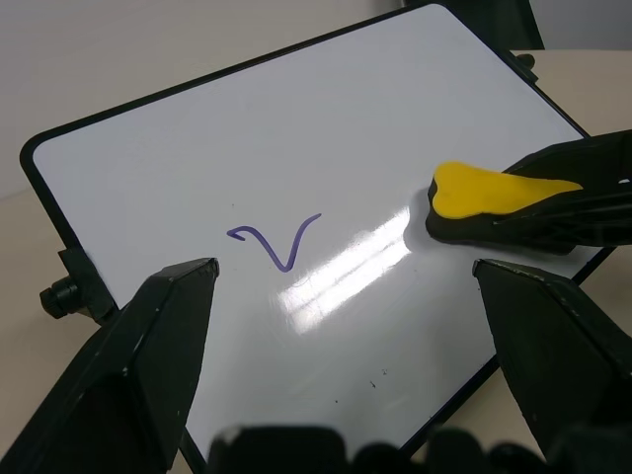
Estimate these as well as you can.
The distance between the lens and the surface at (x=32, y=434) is 5 cm.
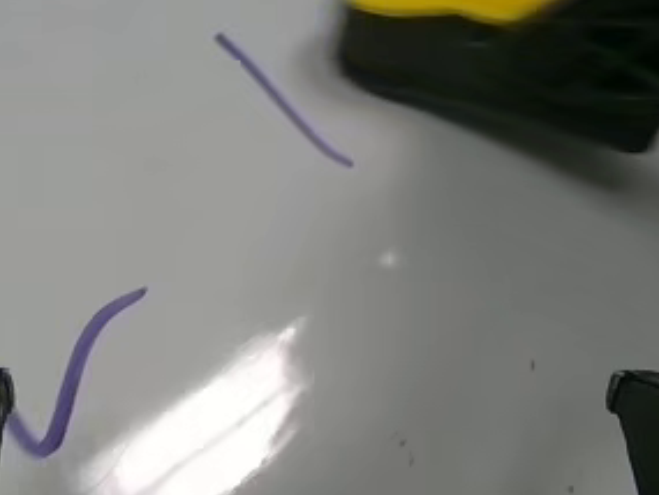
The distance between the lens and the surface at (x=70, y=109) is 18 cm.
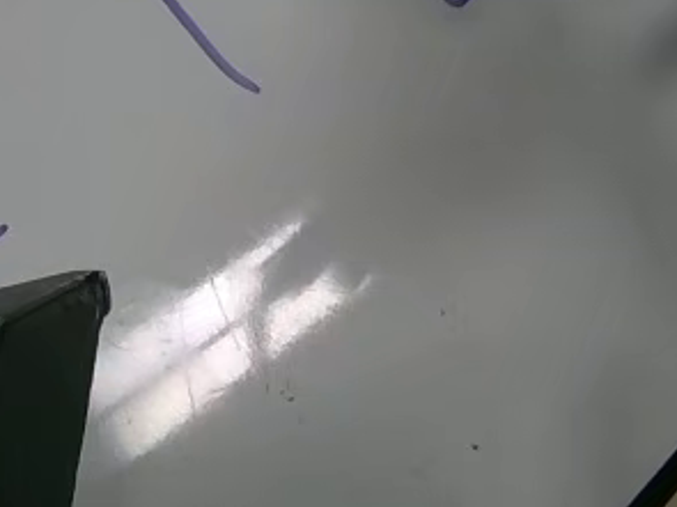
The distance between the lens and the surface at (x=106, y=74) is 16 cm.
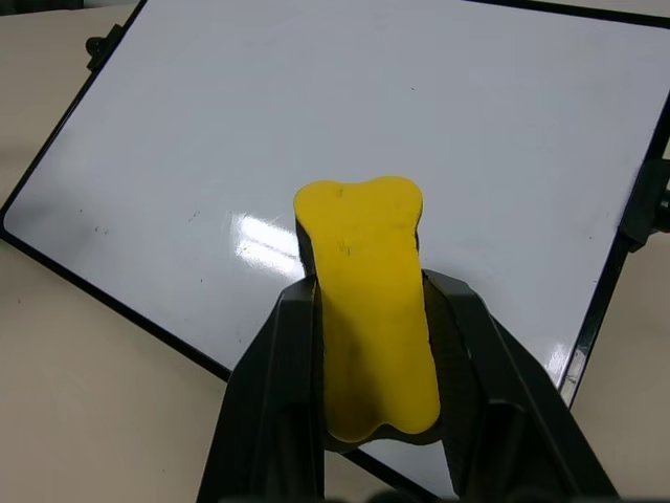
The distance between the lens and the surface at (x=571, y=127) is 14 cm.
